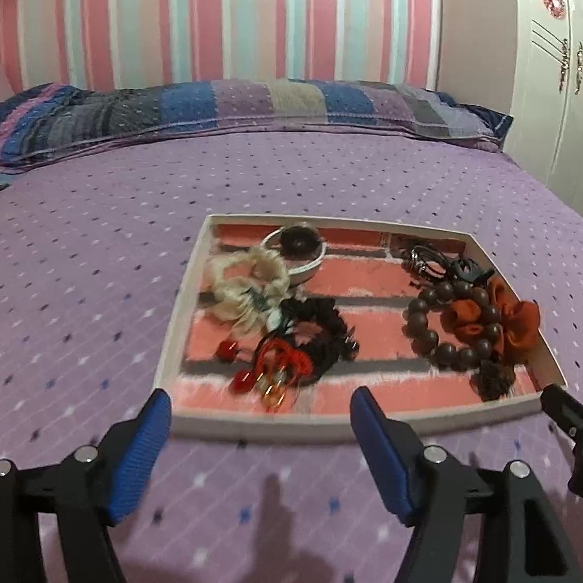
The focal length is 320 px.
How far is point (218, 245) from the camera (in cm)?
35.6
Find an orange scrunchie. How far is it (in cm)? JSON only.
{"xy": [520, 318], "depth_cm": 21.1}
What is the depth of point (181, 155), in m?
0.659
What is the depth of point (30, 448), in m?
0.174
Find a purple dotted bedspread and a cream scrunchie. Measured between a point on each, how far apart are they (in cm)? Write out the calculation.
Purple dotted bedspread: at (24, 338), depth ≈ 25.5 cm
Cream scrunchie: at (268, 282), depth ≈ 27.3 cm
Gap across the image ≈ 24.9 cm
Depth gap = 27.3 - 25.5 = 1.8 cm
Straight-line distance = sqrt(gap across the image^2 + depth gap^2) = sqrt(24.9^2 + 1.8^2) = 25.0 cm
